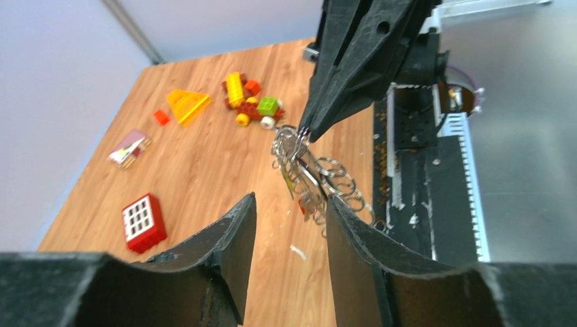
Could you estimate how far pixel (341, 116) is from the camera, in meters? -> 0.216 meters.
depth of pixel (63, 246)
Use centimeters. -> 61.2 centimeters.
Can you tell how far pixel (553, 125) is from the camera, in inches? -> 17.6 inches.
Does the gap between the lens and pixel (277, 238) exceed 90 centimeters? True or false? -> False.
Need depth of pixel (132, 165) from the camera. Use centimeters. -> 68.5 centimeters.
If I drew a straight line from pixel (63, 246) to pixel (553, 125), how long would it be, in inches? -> 36.6 inches.
